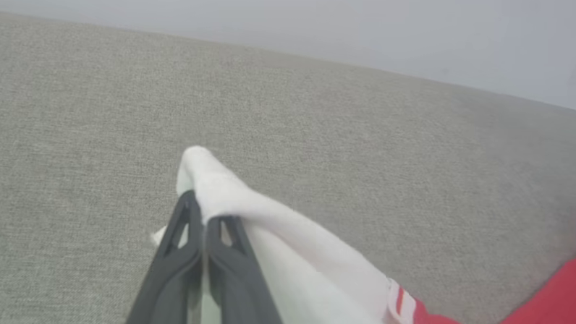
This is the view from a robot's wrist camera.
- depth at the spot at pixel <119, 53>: 12.2 inches
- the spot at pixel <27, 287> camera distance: 5.7 inches
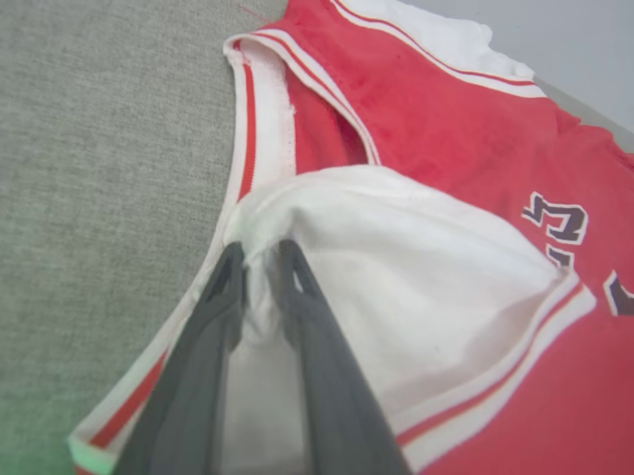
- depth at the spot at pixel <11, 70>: 3.4 inches
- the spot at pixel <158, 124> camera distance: 4.1 inches
